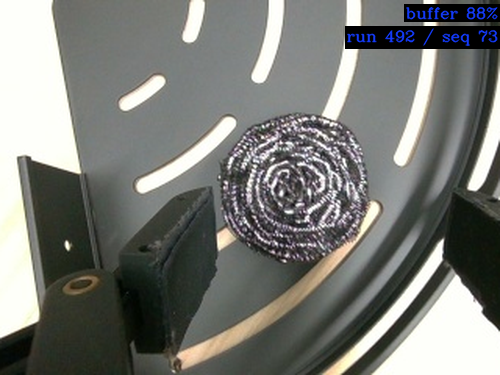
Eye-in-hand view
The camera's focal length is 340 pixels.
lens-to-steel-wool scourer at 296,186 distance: 0.120 m
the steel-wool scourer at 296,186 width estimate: 0.053 m
